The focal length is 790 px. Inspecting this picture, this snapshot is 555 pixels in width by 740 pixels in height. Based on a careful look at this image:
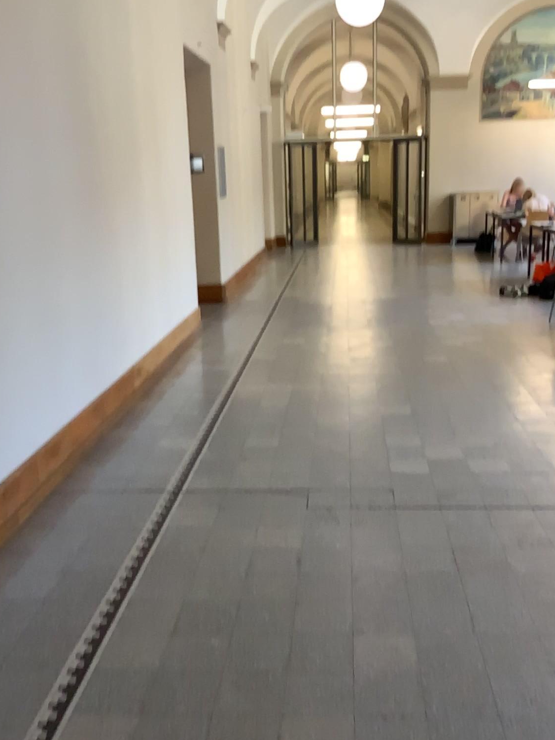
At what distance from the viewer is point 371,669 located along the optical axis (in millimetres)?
2432

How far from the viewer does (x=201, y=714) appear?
7.42 ft

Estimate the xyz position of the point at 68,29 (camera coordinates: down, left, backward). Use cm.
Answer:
(-185, 114, -430)

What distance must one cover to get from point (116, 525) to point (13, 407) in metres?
0.70

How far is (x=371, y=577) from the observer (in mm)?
2974

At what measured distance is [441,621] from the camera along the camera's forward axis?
2.66 m

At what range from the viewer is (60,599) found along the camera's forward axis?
290 cm

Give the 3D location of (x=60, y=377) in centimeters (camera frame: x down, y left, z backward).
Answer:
(4, 112, -414)

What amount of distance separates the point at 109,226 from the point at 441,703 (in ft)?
11.9

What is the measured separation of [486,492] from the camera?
12.1 ft

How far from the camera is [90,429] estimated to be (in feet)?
15.1

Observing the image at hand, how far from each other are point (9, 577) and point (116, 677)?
85 cm

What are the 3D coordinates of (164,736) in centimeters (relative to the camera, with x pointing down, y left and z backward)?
(99, 30, -218)

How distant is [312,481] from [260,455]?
1.56 ft

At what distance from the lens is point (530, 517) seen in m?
3.41

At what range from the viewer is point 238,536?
3.36 meters

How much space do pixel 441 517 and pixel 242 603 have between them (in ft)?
3.47
